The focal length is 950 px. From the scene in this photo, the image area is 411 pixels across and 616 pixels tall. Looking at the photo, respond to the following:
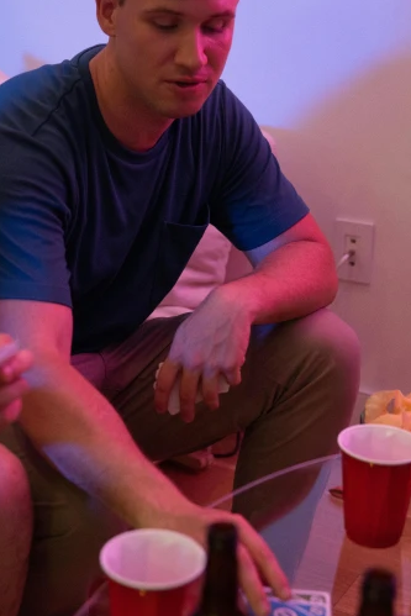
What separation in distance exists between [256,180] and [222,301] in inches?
12.2

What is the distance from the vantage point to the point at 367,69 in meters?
2.21

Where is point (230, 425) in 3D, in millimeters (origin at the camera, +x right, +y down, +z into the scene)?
(42, 202, 1639)

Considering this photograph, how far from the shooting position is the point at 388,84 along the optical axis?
7.21ft

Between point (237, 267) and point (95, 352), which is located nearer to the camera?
point (95, 352)

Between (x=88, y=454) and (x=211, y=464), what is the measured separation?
1220 mm

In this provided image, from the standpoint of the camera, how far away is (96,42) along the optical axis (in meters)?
2.57

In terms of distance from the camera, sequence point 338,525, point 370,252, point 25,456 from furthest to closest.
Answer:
1. point 370,252
2. point 25,456
3. point 338,525

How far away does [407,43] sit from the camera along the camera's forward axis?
2.16 m

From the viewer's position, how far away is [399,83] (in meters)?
2.19

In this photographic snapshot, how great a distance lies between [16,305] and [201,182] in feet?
1.62

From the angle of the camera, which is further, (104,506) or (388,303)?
(388,303)

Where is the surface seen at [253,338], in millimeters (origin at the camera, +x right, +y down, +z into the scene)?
(84, 54, 1650)

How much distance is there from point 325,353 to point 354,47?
0.94 metres

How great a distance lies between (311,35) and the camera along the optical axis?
227cm

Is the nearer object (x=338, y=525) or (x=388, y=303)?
(x=338, y=525)

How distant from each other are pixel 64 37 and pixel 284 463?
1515mm

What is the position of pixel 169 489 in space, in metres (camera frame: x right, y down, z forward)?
(-0.04, 0.20, 1.08)

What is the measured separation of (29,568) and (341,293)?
50.1 inches

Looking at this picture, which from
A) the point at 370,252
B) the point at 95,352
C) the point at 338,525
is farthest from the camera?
the point at 370,252

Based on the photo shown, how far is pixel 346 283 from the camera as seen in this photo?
2.38 m

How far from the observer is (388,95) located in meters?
2.21

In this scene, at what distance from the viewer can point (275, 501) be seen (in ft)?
4.04
